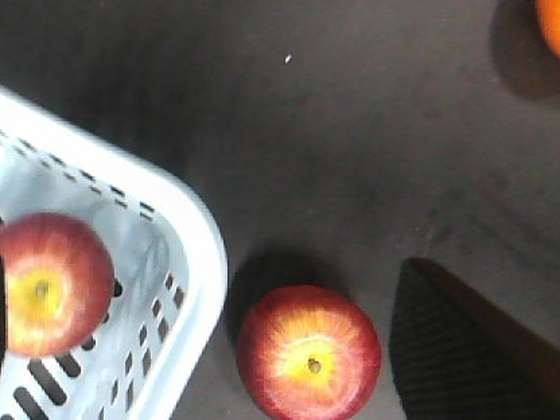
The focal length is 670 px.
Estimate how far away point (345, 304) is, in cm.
37.2
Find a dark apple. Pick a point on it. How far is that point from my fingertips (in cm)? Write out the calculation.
Where the fingertips would meet: at (209, 304), depth ≈ 12.0 cm
Dark apple: at (308, 354), depth ≈ 35.5 cm
Ahead = object depth − fingertip depth = 35.5 − 12.0 = 23.5 cm
Right of the fingertips ≈ 5.3 cm
Down from the fingertips ≈ 8.4 cm
Distance = √(ahead² + right² + down²) = √(23.5² + 5.3² + 8.4²) = 25.5 cm
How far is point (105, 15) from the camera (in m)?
0.449
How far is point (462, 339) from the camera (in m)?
0.095
